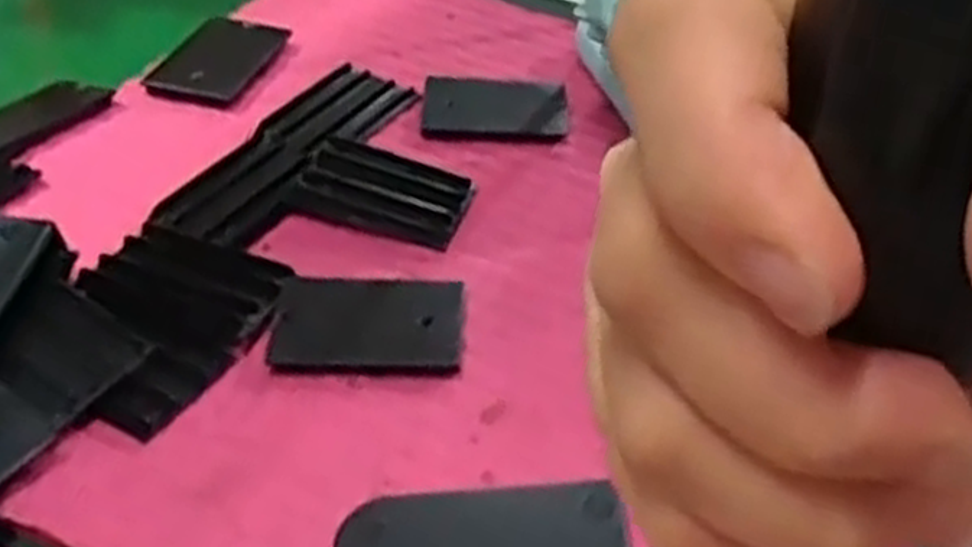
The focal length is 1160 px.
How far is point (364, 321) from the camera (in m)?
0.348
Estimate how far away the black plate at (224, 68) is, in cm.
45.5
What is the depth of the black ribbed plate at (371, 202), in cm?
40.0
